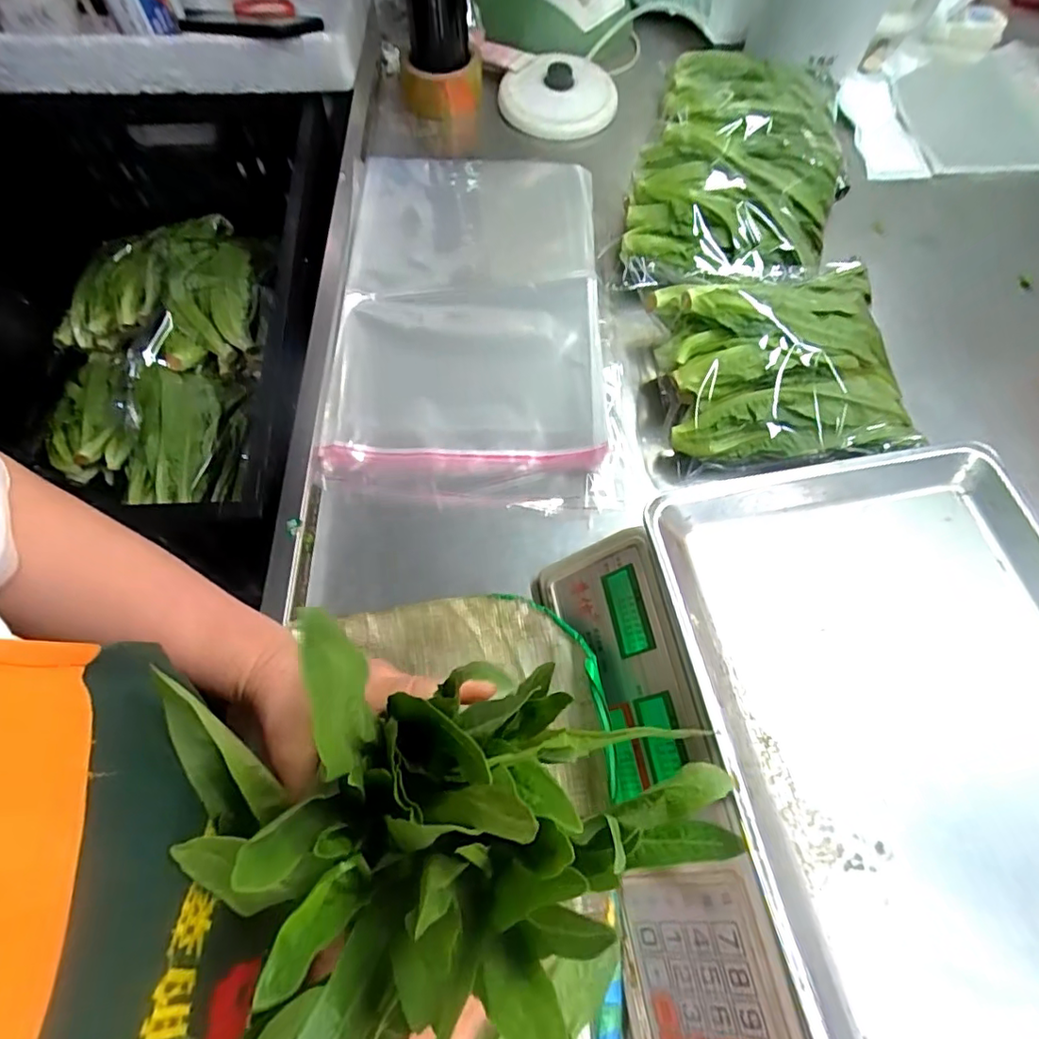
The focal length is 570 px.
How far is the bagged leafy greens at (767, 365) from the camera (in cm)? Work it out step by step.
Edges: (659, 379), (886, 351)
Physical size: about 20.0 cm
Size in pixels = sqrt((886 - 659)^2 + (379 - 351)^2) = 229 px
Distance from the camera = focal length * physical size / size in pixels = 570 * 20.0 / 229 = 49.8 cm
